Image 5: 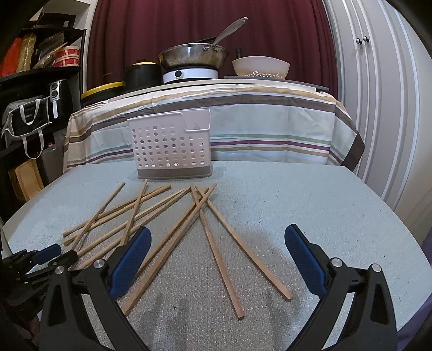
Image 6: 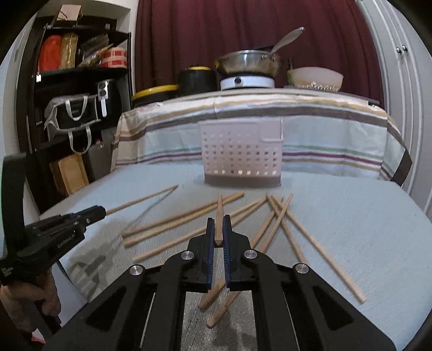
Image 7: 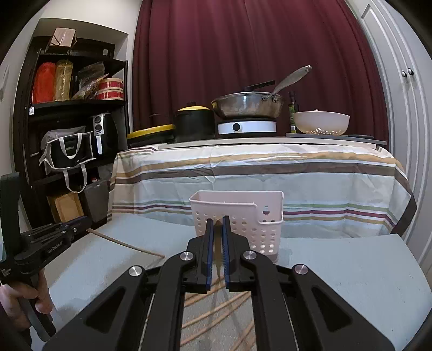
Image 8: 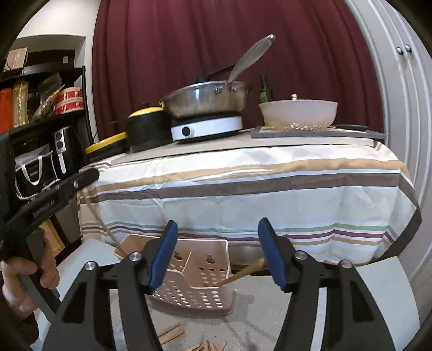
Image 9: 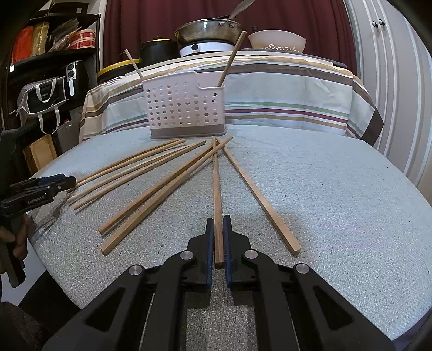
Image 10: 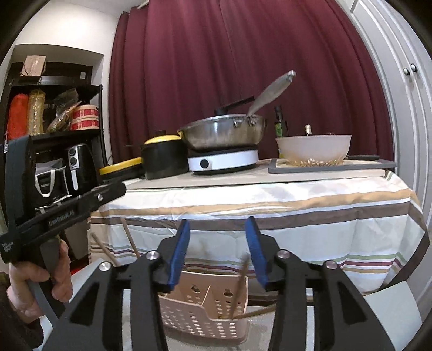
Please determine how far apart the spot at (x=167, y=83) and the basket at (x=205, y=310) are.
It's about 1136mm.
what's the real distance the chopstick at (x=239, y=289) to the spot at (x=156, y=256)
The distance is about 205mm.
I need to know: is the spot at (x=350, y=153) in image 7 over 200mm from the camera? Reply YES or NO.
YES
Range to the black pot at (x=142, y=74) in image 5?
It's 600mm away.
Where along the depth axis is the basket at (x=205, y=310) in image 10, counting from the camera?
Roughly 168mm.
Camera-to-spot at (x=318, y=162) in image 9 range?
Close to 216mm.
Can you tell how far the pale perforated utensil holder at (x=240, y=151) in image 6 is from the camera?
I'd say 341mm.
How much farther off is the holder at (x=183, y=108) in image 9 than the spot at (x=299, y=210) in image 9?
It's 183mm deeper.
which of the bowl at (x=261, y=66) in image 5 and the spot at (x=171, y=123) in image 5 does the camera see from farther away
The bowl at (x=261, y=66) in image 5, I'd say.
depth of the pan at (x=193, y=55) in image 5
Looks like 499mm.
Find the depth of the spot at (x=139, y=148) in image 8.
About 610mm from the camera.
